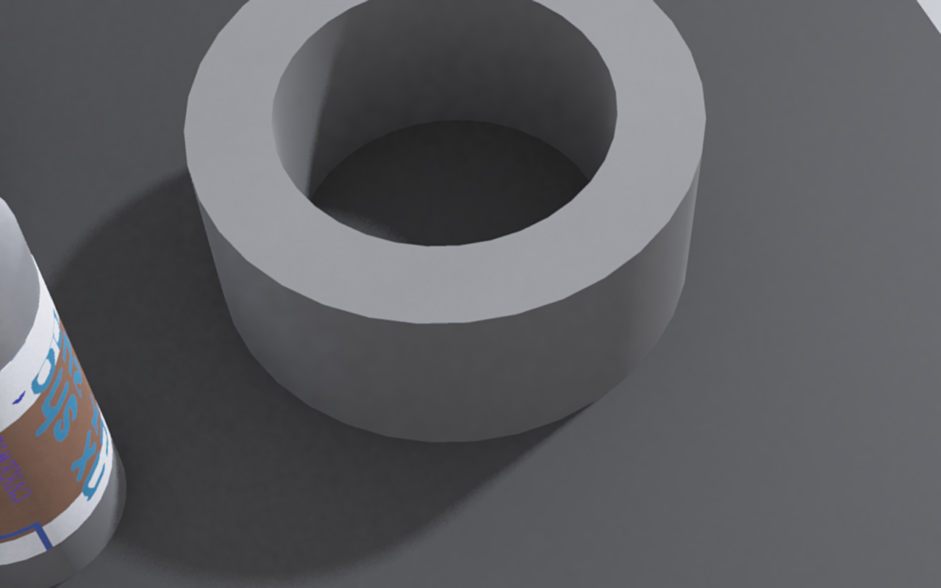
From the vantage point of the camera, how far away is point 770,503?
34.8 cm

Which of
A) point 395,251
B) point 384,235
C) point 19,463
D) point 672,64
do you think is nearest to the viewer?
point 19,463

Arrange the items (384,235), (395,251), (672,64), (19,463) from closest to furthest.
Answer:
(19,463)
(395,251)
(672,64)
(384,235)

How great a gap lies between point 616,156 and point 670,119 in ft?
0.052

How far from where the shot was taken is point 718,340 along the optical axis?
0.372m

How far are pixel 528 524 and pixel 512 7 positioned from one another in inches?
4.74

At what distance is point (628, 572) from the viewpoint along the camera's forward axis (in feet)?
1.115

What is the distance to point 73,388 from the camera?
31.3 centimetres

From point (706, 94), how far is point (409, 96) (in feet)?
0.255

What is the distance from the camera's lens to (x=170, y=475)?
357 millimetres

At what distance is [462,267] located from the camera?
32.7 cm

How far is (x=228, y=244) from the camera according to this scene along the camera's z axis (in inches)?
13.18

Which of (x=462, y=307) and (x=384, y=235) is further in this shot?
(x=384, y=235)

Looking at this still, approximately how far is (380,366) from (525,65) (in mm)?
94

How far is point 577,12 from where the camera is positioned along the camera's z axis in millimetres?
367

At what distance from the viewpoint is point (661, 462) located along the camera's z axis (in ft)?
1.163

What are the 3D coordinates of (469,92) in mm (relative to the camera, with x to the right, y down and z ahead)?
(0, -51, 404)

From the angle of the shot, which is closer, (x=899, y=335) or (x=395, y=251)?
(x=395, y=251)

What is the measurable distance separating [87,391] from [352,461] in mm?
63

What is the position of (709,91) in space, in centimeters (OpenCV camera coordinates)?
(6.2, -5.3, 41.6)

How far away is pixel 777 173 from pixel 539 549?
0.119 m

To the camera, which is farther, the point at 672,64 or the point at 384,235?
the point at 384,235

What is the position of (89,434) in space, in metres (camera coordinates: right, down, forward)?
(-0.077, 0.028, 0.325)
